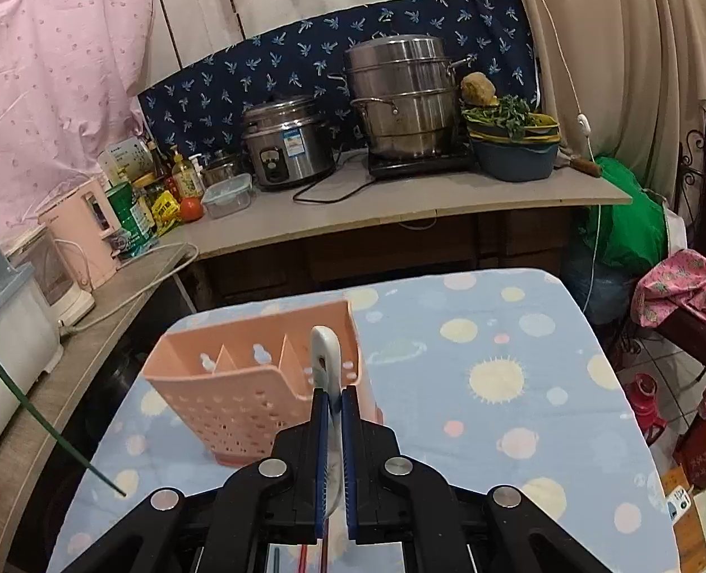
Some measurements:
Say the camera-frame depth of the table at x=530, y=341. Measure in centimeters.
~37.4 centimeters
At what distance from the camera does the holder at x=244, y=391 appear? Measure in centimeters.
~24.2 centimeters
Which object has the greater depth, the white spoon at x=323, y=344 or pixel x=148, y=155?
pixel x=148, y=155
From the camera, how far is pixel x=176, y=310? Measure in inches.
~31.4 inches
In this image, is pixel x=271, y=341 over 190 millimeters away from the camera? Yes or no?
yes
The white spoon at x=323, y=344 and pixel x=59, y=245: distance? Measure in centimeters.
~81.1 centimeters
